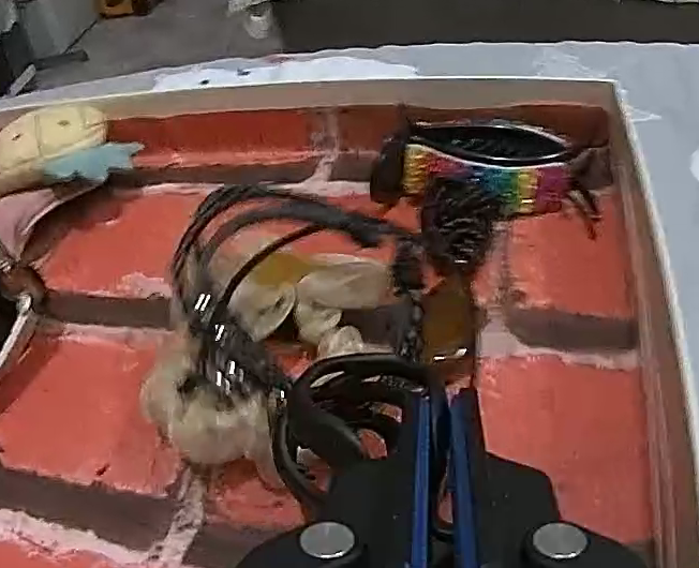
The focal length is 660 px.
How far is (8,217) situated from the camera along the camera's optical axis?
0.811ft

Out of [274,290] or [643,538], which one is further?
[274,290]

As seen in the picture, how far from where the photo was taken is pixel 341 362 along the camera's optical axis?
0.445 ft

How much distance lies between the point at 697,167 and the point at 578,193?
5.4cm

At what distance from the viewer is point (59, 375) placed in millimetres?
208

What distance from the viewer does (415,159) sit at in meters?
0.23

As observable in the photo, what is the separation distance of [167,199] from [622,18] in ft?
4.47

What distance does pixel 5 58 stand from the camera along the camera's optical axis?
7.098 feet

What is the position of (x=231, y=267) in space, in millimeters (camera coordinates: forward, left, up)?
(183, 33, 4)

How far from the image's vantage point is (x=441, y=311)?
18.7 centimetres

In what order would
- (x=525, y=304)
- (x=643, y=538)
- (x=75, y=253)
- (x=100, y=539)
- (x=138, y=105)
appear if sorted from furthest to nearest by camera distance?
(x=138, y=105)
(x=75, y=253)
(x=525, y=304)
(x=100, y=539)
(x=643, y=538)

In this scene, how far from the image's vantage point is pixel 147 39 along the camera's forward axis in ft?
8.29

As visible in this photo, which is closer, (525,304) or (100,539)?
(100,539)

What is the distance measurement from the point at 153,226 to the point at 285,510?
142mm

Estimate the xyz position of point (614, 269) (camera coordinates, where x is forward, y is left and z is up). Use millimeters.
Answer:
(204, -86, 4)

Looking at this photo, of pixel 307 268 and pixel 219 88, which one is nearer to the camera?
pixel 307 268

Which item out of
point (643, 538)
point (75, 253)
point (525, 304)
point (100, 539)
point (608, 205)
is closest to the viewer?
point (643, 538)

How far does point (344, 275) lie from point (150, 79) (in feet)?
0.81

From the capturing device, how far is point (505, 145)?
229 millimetres

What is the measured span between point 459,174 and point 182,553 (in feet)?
0.49

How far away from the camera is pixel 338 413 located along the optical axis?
0.14m

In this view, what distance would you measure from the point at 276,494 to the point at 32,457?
0.08 meters

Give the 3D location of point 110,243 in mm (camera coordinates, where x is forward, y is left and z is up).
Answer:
(257, 97, 15)
